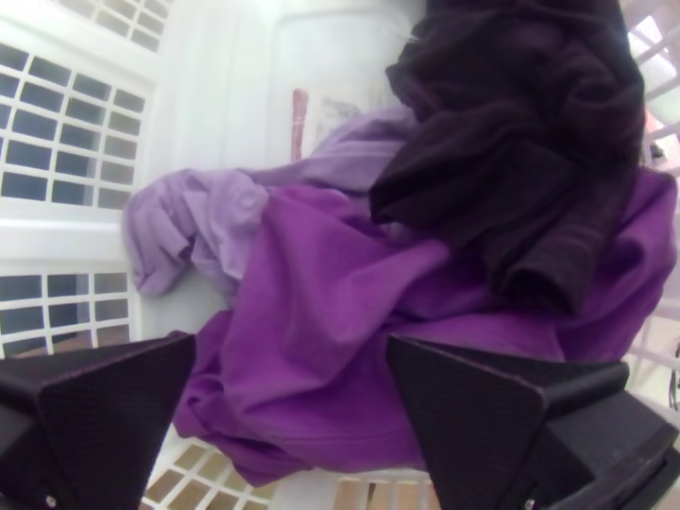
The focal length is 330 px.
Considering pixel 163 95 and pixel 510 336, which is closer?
pixel 510 336

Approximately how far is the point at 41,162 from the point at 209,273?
5.47 inches

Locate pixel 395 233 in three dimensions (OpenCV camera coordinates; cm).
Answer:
(2.6, -1.0, 15.1)

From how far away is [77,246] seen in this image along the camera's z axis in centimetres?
17.0

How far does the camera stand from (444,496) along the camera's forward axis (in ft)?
0.234

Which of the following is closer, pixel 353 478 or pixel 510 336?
pixel 510 336

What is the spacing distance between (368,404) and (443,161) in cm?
10.3

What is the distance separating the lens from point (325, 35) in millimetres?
237

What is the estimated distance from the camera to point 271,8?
23.9 cm

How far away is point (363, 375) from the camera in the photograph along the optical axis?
5.07 inches

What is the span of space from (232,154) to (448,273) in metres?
0.190

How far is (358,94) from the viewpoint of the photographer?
0.235 meters

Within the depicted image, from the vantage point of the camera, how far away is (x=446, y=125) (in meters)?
0.130

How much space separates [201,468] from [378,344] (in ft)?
0.536

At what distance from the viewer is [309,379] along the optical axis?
0.404ft

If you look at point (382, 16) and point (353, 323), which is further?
point (382, 16)

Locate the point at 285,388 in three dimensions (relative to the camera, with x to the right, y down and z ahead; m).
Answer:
(-0.021, 0.054, 0.122)

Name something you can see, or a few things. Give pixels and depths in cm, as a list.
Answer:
- purple cloth (314, 301): 12.4 cm
